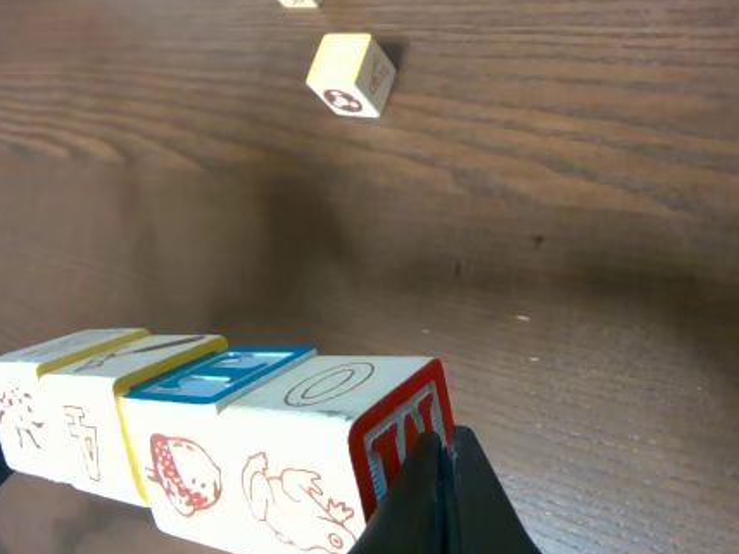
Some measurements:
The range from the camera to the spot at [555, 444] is 0.213 metres.
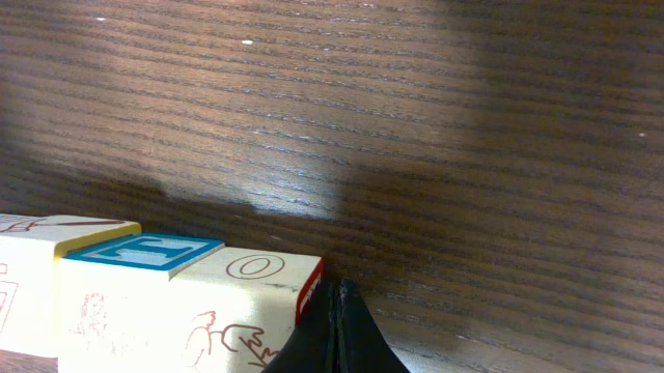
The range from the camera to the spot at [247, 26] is 0.100 metres.
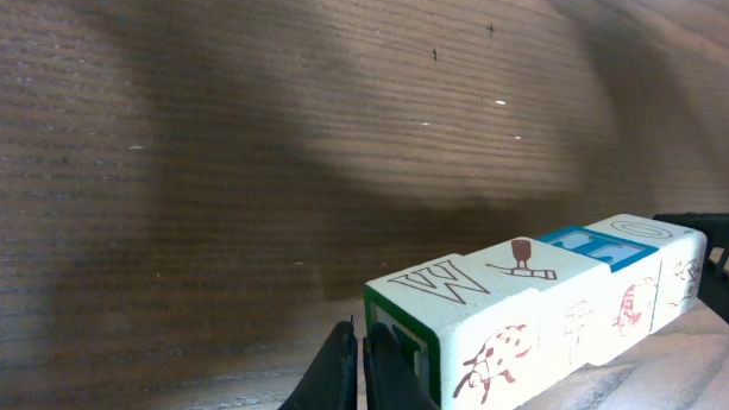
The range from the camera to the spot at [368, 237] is 0.134 metres.
